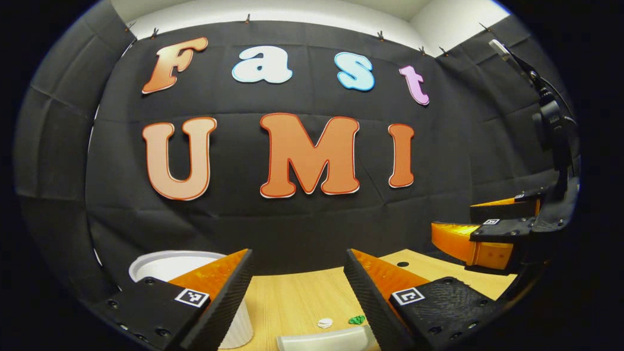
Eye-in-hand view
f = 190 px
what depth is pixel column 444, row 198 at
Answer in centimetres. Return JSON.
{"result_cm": 74.9}
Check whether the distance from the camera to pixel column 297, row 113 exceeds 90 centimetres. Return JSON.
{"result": false}
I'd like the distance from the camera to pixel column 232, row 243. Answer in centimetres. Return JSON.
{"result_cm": 55.1}
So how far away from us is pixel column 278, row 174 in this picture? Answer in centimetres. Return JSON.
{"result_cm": 56.1}
